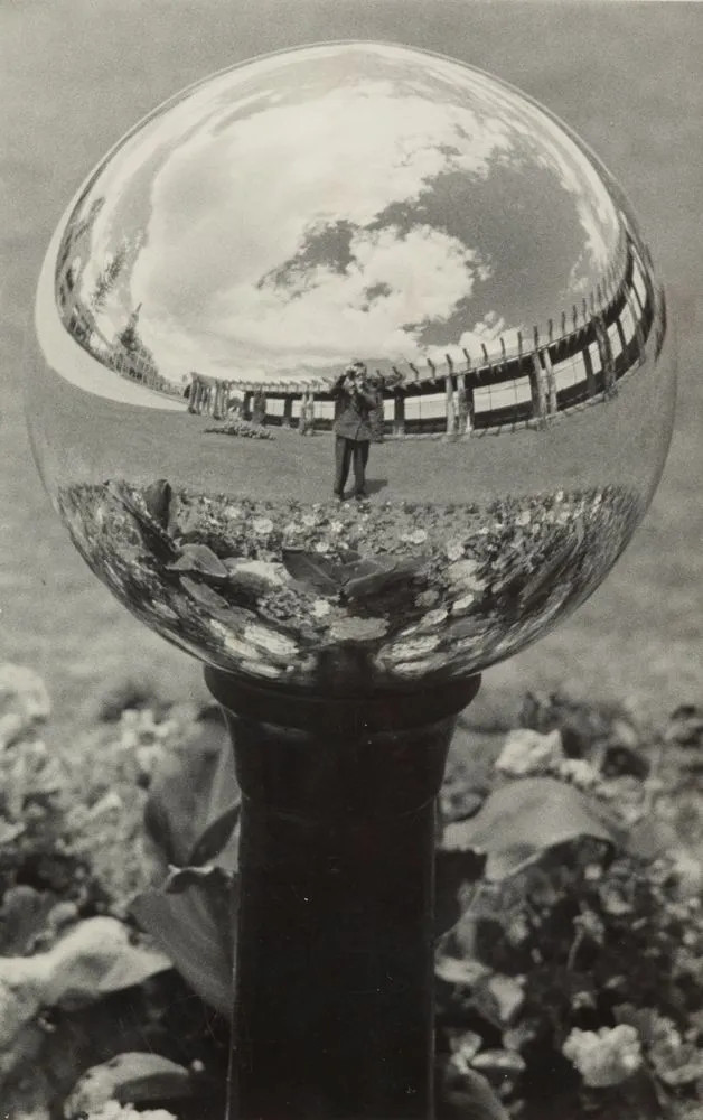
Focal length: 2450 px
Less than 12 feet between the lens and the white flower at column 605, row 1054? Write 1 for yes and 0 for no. 1
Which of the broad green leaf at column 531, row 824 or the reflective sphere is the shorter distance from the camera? the reflective sphere
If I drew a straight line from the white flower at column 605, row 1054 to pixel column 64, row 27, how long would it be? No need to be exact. 2 feet
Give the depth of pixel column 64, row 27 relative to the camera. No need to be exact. 5 feet
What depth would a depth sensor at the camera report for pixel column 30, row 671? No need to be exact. 5 feet
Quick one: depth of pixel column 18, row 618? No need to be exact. 5 feet
